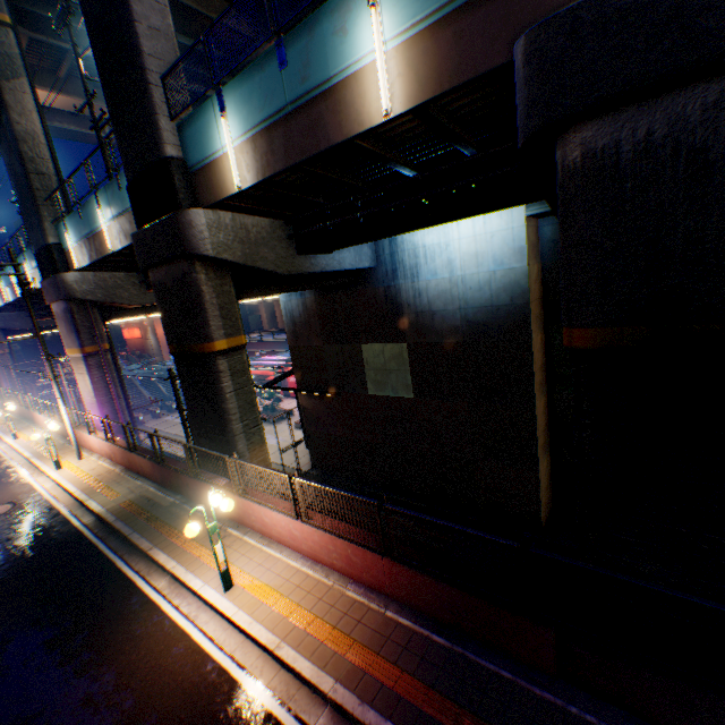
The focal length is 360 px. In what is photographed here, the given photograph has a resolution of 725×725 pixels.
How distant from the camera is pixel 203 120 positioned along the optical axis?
413 inches

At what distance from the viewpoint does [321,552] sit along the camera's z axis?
27.5ft

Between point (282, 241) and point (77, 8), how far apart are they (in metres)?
13.7

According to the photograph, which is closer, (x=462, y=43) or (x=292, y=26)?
(x=462, y=43)

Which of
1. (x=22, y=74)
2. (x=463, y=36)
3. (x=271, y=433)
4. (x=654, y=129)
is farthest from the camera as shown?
(x=271, y=433)

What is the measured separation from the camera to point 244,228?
41.0 feet

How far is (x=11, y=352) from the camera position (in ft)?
139

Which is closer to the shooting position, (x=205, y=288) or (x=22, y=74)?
(x=205, y=288)

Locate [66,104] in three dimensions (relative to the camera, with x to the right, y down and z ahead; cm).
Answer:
(-2287, -1990, 2798)

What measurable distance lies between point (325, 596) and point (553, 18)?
34.0ft

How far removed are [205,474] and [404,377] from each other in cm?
1092

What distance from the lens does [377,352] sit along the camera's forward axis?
65.7ft

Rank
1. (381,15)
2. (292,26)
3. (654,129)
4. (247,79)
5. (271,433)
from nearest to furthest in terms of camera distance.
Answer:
1. (654,129)
2. (381,15)
3. (247,79)
4. (292,26)
5. (271,433)

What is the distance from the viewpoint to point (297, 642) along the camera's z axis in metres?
6.71

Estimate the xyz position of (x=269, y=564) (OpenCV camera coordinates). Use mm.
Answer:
(-2266, 4903, 8789)

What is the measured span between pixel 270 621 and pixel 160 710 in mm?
2053

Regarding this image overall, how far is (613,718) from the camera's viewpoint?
4.92 metres

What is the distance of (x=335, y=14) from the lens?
23.9ft

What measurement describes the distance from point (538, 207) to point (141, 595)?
17.3 m

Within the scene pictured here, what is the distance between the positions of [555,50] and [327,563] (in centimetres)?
1001

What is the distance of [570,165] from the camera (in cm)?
510

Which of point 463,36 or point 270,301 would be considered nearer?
point 463,36

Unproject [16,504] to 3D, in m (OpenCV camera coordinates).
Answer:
(-13.82, 5.68, 14.48)
